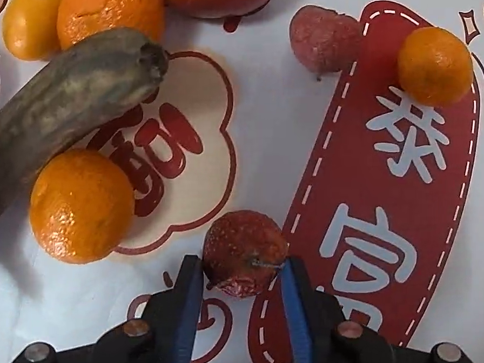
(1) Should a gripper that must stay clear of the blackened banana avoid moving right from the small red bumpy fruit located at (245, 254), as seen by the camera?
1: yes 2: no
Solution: 2
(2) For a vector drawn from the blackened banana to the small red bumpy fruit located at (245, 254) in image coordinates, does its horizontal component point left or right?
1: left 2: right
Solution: 2
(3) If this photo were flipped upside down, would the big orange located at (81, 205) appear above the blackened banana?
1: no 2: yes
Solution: 2
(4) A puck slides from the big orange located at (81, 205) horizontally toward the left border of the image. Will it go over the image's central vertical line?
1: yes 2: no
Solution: 2
